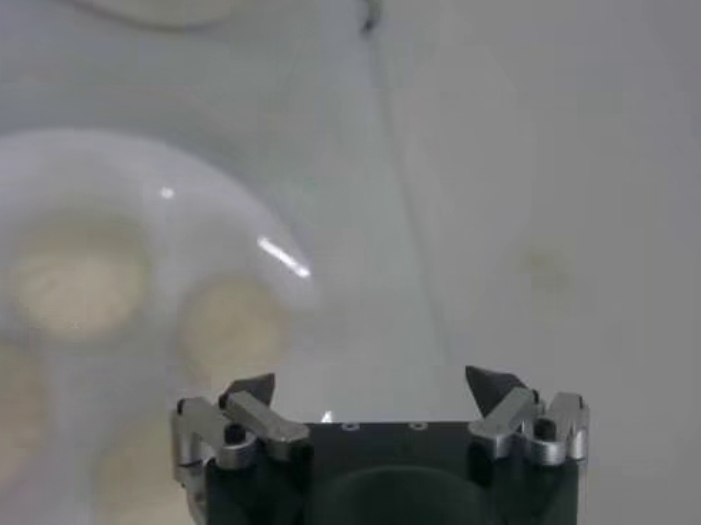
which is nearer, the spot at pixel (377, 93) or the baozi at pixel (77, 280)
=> The baozi at pixel (77, 280).
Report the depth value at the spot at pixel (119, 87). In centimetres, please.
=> About 36 centimetres.
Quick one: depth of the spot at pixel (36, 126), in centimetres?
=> About 31 centimetres.
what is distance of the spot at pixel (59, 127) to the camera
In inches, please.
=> About 13 inches.
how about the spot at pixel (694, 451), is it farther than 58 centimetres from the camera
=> No.
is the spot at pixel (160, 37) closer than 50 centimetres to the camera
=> Yes.
